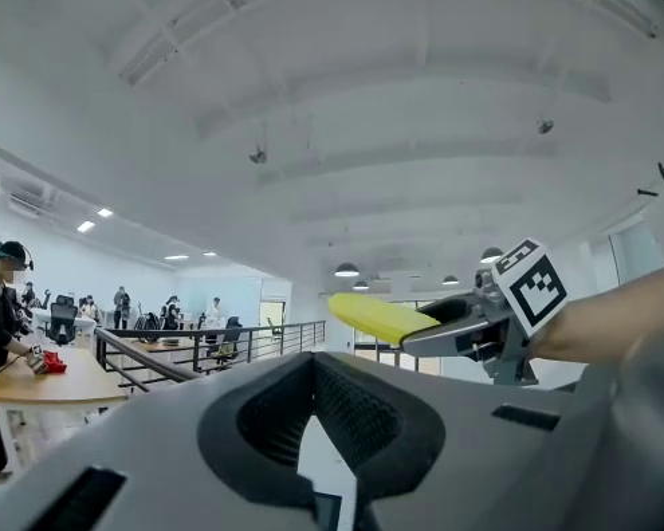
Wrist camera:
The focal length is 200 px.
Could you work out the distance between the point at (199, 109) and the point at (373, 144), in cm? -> Approx. 241 cm.
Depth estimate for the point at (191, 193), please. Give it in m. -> Approx. 2.15 m.
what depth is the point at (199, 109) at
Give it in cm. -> Approx. 175 cm.
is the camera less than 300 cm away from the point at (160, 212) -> Yes.
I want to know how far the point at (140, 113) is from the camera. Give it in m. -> Approx. 1.23 m.
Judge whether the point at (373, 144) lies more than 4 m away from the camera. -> No.
